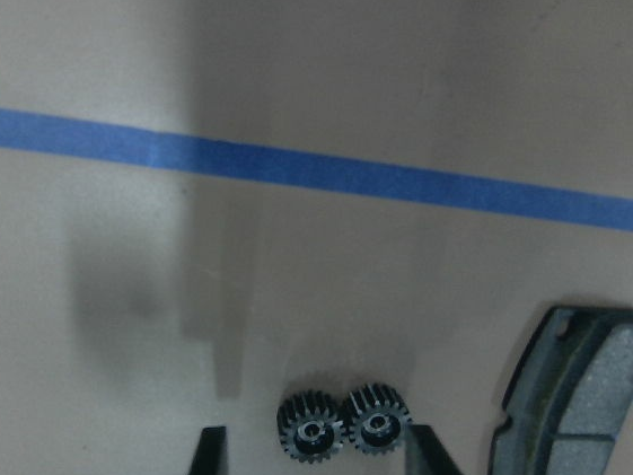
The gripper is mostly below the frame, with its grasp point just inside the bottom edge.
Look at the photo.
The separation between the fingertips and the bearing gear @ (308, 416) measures 1 cm.
